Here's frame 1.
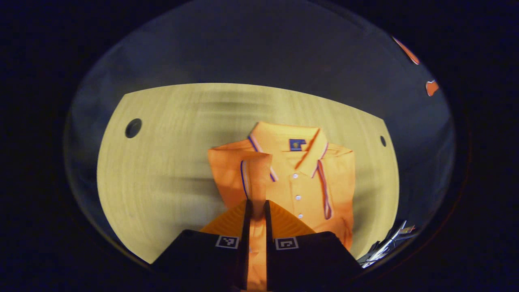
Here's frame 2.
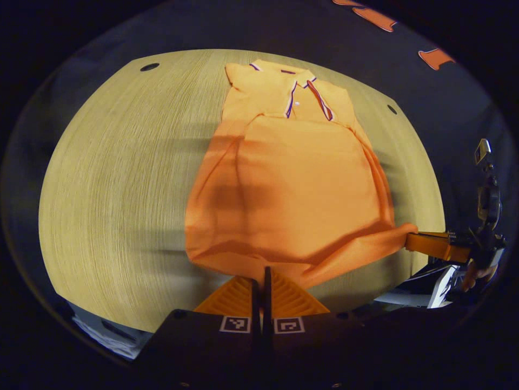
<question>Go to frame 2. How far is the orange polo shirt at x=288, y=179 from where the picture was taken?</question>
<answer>Approximately 23.3 centimeters.</answer>
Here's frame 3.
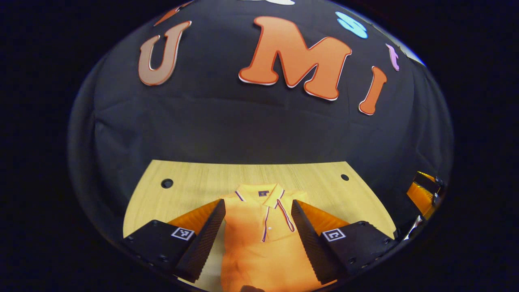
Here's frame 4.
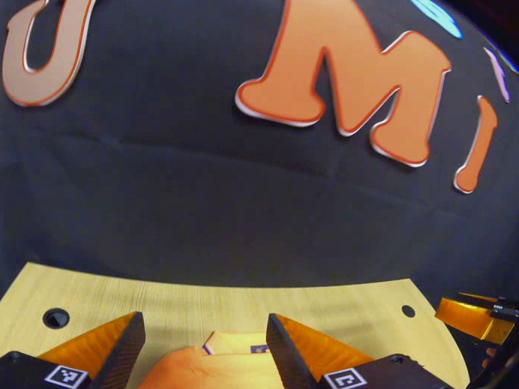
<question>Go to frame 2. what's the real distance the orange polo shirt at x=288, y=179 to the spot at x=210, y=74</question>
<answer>I get 33.1 centimeters.</answer>
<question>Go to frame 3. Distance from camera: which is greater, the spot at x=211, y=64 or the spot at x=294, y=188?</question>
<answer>the spot at x=294, y=188</answer>
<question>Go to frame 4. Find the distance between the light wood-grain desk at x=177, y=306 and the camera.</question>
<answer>39.9 centimeters.</answer>
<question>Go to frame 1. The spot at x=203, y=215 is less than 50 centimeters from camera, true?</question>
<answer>yes</answer>
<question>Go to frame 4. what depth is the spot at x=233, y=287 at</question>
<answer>Around 48.7 centimeters.</answer>
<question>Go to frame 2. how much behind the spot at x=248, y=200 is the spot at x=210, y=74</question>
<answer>8.1 centimeters, approximately.</answer>
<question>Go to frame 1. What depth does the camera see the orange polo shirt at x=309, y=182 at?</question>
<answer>Around 23.9 centimeters.</answer>
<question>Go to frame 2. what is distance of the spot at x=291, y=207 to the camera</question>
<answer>Close to 21.9 centimeters.</answer>
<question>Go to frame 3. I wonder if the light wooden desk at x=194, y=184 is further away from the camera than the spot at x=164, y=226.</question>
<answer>yes</answer>
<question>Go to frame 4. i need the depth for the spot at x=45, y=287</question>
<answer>The depth is 30.8 centimeters.</answer>
